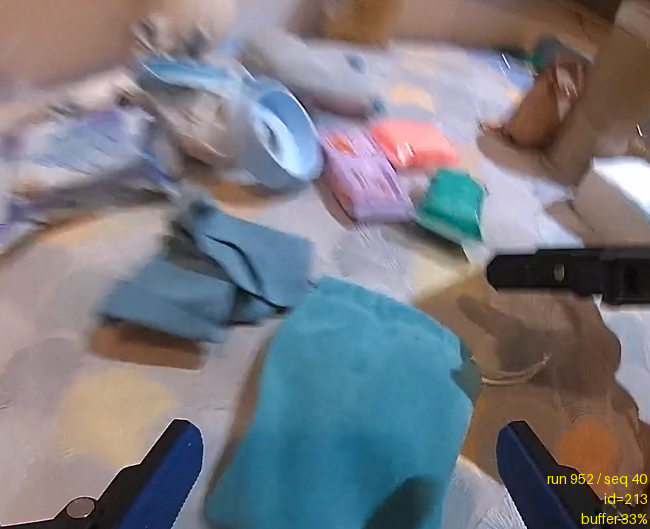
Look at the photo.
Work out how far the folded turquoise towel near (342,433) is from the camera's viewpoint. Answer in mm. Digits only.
127
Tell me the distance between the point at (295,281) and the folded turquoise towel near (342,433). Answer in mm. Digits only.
87
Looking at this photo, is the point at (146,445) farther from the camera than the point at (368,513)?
Yes.
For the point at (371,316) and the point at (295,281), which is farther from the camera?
point at (295,281)
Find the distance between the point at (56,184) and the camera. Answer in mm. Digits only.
184
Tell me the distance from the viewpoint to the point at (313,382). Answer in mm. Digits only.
141
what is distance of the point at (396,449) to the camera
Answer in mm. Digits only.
124
